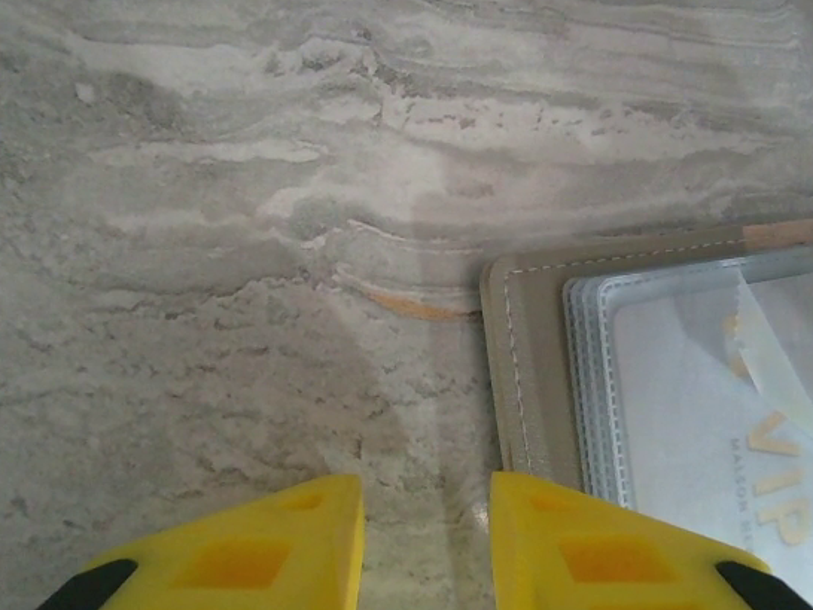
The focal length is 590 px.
To center on the pale VIP card located at (722,466), the arm must translate right.
The distance from the camera to the pale VIP card located at (722,466) comes out to 4.1 in.
